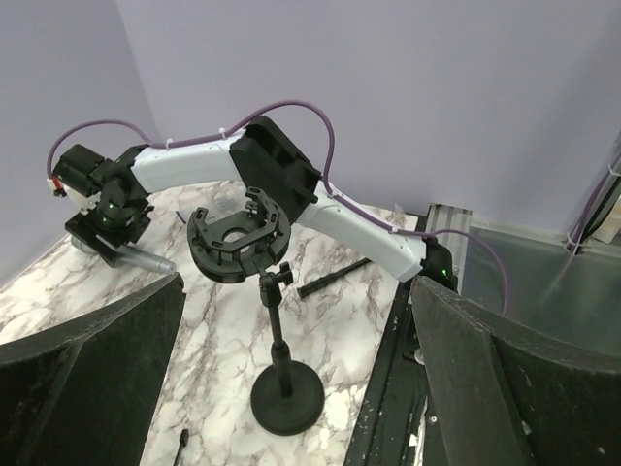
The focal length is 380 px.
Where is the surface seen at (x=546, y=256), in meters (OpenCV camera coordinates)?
(0.471, 0.039, 0.759)

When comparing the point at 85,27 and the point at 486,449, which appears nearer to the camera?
the point at 486,449

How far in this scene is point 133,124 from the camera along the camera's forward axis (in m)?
0.94

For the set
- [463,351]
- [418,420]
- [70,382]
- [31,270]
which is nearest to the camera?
[70,382]

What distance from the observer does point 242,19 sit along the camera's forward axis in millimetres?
756

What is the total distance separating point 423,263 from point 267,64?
1.763 ft

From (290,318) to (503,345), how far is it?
0.61 meters

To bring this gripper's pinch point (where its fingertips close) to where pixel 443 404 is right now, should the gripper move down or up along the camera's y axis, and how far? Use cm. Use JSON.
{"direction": "down", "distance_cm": 3.2}

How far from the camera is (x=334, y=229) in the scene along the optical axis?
0.55 metres

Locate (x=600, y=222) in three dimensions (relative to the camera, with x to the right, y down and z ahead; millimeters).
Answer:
(558, -29, 730)

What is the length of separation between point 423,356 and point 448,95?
68.5cm

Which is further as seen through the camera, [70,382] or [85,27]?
[85,27]

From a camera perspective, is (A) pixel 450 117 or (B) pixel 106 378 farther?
(A) pixel 450 117

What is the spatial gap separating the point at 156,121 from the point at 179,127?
73mm

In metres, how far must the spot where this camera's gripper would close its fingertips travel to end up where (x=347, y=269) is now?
0.59

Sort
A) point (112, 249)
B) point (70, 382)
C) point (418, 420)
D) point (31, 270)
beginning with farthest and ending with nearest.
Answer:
point (31, 270)
point (112, 249)
point (418, 420)
point (70, 382)

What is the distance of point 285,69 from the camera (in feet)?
2.60

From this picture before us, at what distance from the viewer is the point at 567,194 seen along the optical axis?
0.75m

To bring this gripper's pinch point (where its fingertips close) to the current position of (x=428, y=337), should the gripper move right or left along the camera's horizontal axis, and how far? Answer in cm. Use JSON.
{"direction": "right", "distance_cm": 4.6}

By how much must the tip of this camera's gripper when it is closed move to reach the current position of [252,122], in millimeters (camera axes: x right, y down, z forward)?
(-73, -170, 351)

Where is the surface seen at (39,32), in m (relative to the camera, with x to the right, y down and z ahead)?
(-0.505, -0.378, 0.693)

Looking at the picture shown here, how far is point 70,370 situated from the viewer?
0.08 meters

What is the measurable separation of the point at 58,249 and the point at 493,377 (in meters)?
0.92

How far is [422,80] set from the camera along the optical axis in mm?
707

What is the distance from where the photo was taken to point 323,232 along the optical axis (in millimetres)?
558

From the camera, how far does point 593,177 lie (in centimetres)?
71.0
